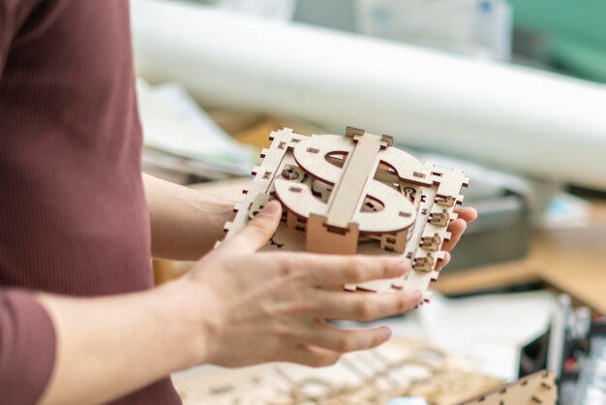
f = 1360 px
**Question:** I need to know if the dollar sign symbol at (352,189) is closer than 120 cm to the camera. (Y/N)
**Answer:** Y

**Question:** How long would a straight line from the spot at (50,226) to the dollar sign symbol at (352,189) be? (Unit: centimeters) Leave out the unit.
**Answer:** 21.3

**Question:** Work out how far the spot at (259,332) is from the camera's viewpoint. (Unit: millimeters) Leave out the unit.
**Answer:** 845

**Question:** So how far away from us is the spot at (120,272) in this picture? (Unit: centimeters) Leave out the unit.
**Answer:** 88.9

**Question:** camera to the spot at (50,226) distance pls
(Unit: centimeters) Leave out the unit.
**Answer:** 84.6

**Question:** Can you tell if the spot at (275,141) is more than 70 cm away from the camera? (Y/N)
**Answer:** Y

